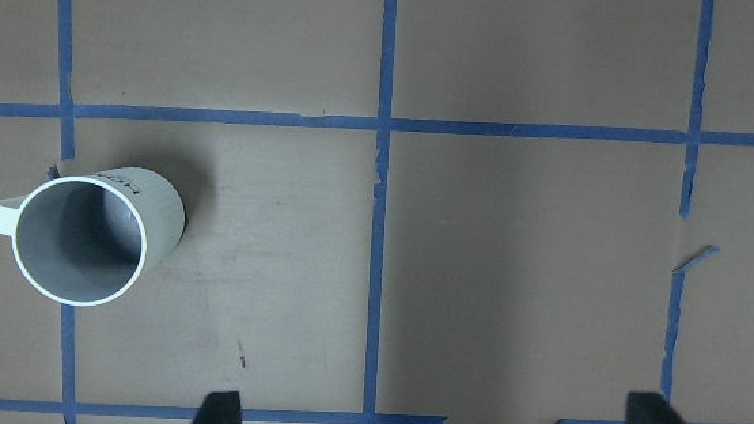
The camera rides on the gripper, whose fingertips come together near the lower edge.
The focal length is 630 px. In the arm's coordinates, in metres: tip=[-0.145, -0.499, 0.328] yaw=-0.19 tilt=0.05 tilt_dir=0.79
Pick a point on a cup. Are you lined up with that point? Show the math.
Cup: pixel (84, 233)
Going straight down, the gripper lands at: (387, 225)
Gap right in the picture ≈ -0.230 m
Gap up in the picture ≈ 0.001 m
Picture right, in the arm's axes = (cos(yaw), sin(yaw)) = (cos(-0.19), sin(-0.19)) = (0.982, -0.189)
Picture up, in the arm's axes = (-sin(yaw), cos(yaw)) = (0.189, 0.982)
Move = gap right × picture right + gap up × picture up = -0.230 × (0.982, -0.189) + 0.001 × (0.189, 0.982) = (-0.226, 0.044) m
Goal = tip + move = (-0.145, -0.499) + (-0.226, 0.044) = (-0.371, -0.455) m
Length of the move = √((-0.226)² + 0.044²) = 0.230 m
Lined up (within 0.02 m)? 0.230 ≥ 0.02, so no
